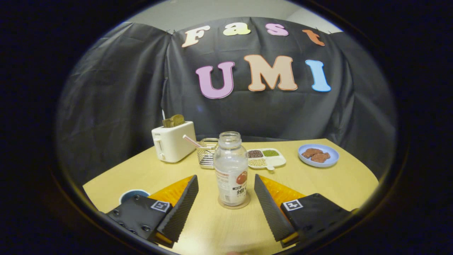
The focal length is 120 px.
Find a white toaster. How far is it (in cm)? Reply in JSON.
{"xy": [173, 141], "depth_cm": 40.9}
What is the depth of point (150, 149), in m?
0.576
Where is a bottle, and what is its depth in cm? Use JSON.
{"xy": [231, 169], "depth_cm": 16.8}
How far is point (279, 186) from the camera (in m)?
0.105
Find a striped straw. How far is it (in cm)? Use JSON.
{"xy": [192, 141], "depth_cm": 34.0}
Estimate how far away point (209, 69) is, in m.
0.723
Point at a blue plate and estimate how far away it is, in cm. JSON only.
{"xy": [325, 164], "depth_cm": 26.6}
